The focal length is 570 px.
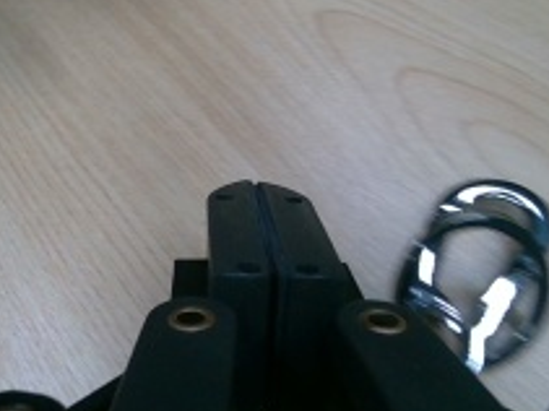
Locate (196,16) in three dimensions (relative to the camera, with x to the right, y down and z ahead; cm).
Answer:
(-2.3, -5.4, 16.1)

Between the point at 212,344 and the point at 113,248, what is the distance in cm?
6.8

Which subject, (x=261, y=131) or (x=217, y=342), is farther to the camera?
(x=261, y=131)

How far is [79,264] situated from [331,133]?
6.7cm

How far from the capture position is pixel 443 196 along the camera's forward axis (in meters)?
0.130

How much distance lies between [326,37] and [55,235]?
8.7 centimetres

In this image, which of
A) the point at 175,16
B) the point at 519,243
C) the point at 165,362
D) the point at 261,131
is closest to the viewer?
the point at 165,362

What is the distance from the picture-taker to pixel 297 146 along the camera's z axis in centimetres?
13.7

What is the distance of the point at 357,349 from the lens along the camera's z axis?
0.066 m

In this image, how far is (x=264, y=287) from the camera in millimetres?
75

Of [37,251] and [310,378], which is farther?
[37,251]

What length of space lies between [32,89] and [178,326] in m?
0.110

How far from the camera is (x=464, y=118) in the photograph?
0.460ft

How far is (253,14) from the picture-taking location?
161 mm

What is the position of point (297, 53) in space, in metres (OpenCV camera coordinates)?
(0.006, -0.040, 0.152)

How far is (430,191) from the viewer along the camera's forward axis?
130mm

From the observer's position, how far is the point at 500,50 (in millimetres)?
150

